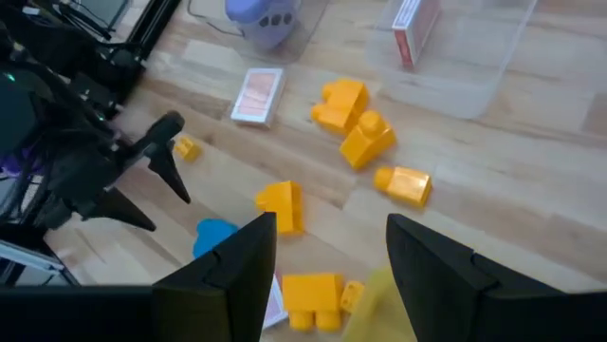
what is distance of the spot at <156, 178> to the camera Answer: That's 54.0 cm.
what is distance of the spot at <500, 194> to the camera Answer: That's 31.8 cm.
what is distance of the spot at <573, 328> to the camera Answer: That's 4.1 cm.
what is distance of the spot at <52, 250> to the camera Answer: That's 60.3 cm.
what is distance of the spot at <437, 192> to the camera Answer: That's 34.4 cm.
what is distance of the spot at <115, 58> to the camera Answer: That's 63.0 cm.
